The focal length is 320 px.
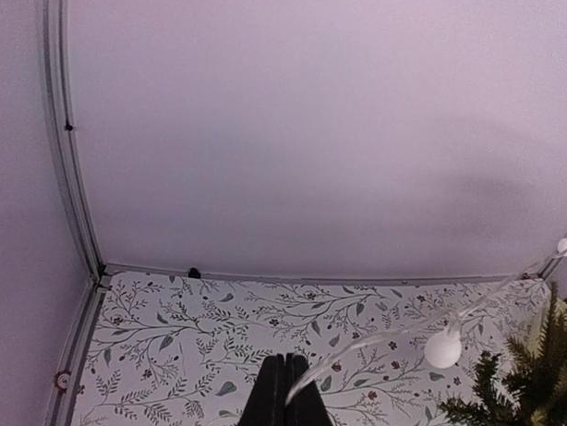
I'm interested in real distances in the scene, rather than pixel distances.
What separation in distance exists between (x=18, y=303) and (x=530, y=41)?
2.745 ft

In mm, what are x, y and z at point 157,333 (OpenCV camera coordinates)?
(-199, 190, 446)

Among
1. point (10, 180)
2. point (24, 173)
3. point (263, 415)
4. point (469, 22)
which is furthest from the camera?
point (469, 22)

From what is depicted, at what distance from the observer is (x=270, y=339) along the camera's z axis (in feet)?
1.569

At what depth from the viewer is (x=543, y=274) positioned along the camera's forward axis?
738mm

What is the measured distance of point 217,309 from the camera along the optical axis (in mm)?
507

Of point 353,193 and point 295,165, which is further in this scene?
point 353,193

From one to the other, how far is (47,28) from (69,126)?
0.145 meters

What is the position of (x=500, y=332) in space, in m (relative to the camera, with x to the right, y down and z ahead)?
(0.473, 0.261, 0.540)

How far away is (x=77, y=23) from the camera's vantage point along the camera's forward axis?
0.293m

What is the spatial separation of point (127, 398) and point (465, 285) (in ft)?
2.355

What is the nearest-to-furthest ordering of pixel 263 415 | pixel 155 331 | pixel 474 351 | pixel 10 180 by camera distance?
pixel 263 415 → pixel 10 180 → pixel 155 331 → pixel 474 351

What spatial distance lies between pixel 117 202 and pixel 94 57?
0.236 m

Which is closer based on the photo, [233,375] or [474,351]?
[233,375]

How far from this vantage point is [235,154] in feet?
1.446

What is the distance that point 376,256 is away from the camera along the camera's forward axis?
601 millimetres

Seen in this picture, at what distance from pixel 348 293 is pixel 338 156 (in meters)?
0.273

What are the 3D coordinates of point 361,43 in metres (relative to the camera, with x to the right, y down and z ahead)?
(0.100, -0.216, 0.355)

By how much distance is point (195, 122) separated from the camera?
1.325 feet

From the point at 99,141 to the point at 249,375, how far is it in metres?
0.410

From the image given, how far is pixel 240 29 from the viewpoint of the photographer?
0.334m

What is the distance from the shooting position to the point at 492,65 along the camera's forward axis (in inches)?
14.63

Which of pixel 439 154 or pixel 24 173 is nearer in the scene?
pixel 24 173
